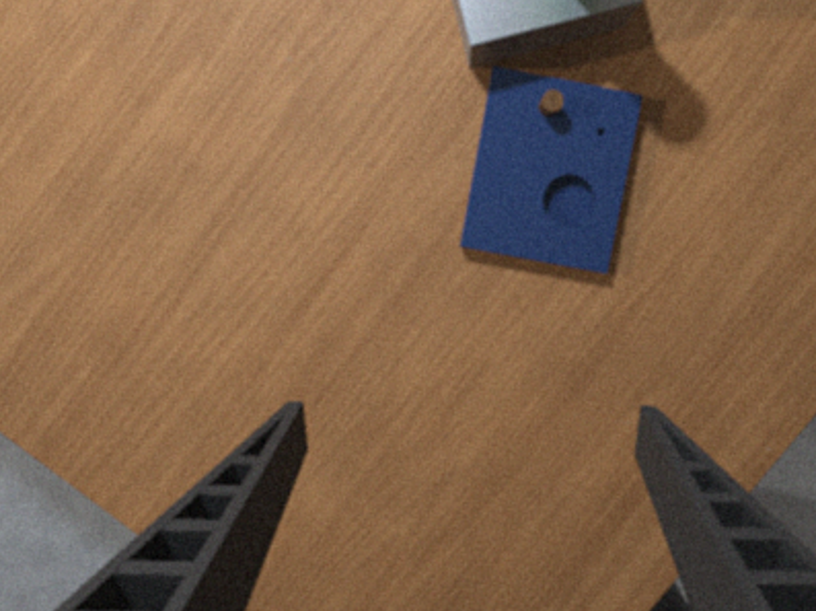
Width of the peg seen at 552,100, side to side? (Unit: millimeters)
12 mm
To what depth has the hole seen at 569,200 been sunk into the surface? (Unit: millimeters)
9 mm
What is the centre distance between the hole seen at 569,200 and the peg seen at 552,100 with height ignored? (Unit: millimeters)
57 mm
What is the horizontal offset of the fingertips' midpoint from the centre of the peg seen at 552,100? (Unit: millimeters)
139 mm
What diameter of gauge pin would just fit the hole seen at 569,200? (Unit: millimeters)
32 mm
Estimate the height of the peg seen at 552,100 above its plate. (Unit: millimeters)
15 mm
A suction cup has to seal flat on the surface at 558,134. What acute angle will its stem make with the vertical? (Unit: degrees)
0 deg
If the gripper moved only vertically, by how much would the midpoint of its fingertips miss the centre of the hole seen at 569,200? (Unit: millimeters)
98 mm
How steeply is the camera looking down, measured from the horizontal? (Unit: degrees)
83 deg
